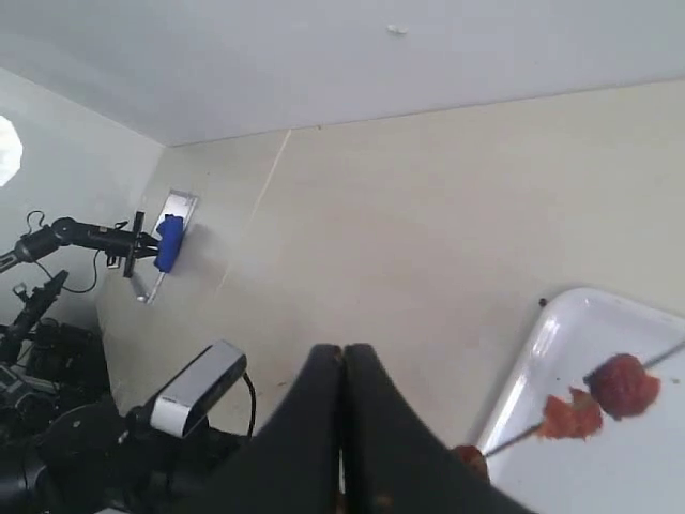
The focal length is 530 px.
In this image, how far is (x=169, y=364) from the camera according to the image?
101.5cm

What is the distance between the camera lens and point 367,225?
61.7 centimetres

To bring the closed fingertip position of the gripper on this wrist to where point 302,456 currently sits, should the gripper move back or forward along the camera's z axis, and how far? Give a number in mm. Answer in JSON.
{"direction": "back", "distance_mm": 47}

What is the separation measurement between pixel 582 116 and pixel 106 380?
1.370 m

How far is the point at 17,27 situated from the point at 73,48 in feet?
0.455

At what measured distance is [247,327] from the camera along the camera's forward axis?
783 mm

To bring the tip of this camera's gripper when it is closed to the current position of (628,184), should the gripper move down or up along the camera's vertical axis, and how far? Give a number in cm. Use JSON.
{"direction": "up", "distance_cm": 6.7}

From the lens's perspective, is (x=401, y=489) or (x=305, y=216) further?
(x=305, y=216)

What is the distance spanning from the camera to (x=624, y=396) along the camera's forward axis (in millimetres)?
303

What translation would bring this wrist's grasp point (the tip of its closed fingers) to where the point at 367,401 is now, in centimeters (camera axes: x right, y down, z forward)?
(0.5, -0.4, -3.0)

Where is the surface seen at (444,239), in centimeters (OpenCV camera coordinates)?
(9.7, 0.3, 49.4)

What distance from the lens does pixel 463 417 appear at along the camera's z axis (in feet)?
1.291

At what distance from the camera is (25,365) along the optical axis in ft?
5.477

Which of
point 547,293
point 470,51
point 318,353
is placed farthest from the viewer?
point 470,51

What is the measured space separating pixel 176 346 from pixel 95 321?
1079mm

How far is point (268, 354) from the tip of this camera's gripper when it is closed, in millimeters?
594

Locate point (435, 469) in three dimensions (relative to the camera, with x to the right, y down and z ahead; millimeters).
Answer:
(13, 31, 71)

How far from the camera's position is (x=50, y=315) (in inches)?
77.92

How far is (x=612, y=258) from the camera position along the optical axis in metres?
0.346

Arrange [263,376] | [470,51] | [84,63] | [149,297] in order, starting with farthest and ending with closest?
[149,297], [84,63], [263,376], [470,51]

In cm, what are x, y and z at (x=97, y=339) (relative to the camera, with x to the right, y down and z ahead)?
(-78.4, 33.5, 171.9)

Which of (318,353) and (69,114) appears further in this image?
(69,114)

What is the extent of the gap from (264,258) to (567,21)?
0.578 metres

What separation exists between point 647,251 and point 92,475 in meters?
0.385

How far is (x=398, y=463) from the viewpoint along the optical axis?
0.237ft

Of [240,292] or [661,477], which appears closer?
[661,477]

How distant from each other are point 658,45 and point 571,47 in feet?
0.189
